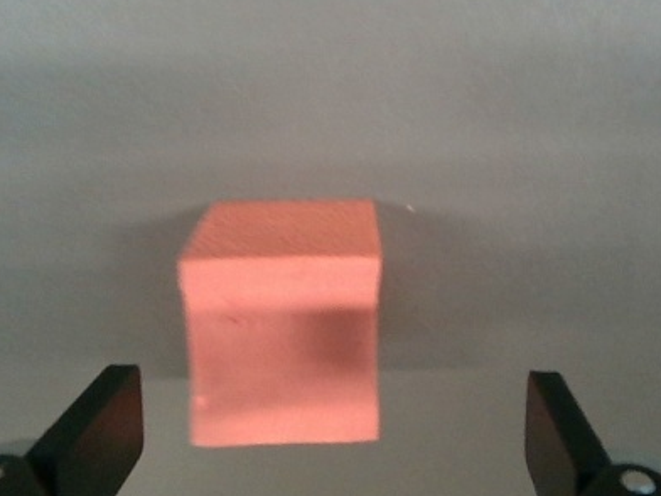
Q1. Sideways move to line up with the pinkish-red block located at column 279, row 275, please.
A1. Left 1.7 cm

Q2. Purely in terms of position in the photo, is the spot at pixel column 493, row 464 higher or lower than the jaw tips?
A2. Lower

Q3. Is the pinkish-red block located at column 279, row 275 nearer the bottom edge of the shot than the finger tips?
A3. No

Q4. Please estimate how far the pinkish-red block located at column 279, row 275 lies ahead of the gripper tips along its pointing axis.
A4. Approximately 2.2 cm

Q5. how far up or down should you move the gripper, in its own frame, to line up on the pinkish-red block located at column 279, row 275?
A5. Up 2.8 cm

